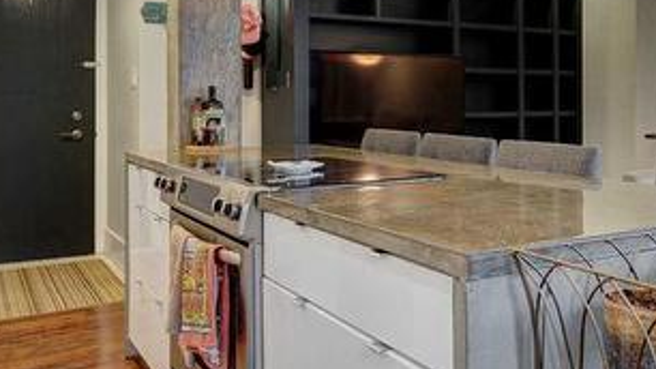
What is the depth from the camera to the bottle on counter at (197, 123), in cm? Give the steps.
Edges: (196, 96), (196, 145)
Real span parallel to the image plane ≈ 21.5 cm
Span in pixels = 145 - 96 = 49 px
Focal length ≈ 670 px
Distance = focal length × real span / span in pixels = 670 × 21.5 / 49 = 294.0 cm
